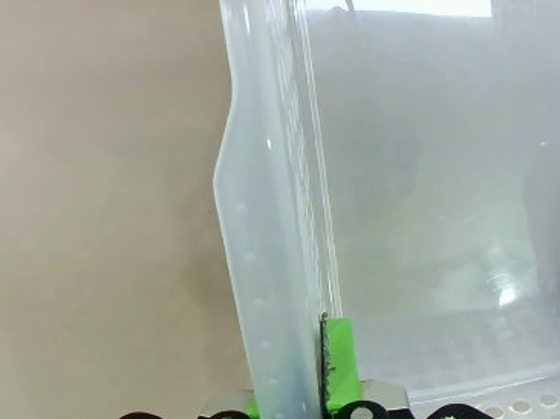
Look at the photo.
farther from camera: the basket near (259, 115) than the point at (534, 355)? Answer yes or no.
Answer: no
